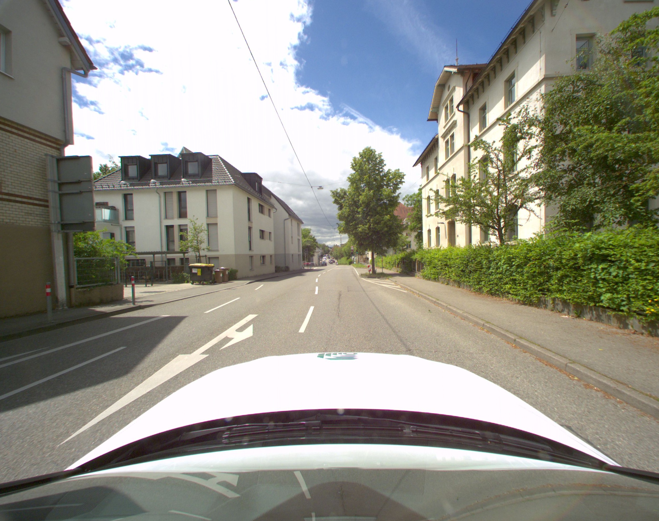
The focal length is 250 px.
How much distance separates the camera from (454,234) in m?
21.9

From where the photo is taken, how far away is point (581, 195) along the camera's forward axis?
6.33 m

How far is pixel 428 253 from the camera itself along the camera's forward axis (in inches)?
616

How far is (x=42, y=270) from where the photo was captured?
286 inches

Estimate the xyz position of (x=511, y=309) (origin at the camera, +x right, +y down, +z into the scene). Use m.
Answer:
(4.51, 1.27, 6.28)

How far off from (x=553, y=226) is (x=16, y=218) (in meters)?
14.6

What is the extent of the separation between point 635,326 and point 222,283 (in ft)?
58.4

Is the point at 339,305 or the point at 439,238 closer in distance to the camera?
the point at 339,305

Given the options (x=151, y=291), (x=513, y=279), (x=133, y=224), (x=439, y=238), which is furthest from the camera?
(x=439, y=238)

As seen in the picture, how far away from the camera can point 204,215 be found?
68.8 feet

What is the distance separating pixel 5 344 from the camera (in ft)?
15.8

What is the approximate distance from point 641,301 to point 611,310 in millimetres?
574

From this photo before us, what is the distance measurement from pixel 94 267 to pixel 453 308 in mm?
12318

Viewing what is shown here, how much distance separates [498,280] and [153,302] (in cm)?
1213

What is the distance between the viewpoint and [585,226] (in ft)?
22.6

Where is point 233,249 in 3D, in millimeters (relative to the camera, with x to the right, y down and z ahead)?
(-8540, -787, 20855)

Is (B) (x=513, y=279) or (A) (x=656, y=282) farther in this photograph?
(B) (x=513, y=279)

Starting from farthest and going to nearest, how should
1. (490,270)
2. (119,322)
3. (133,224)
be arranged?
(133,224) > (490,270) > (119,322)

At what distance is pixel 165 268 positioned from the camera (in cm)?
1933

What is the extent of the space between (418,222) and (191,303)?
44.2 meters

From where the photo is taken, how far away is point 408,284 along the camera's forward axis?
13138mm

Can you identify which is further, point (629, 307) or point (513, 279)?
point (513, 279)

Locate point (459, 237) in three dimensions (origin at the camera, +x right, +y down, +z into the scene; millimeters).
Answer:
(10030, -1712, 19753)
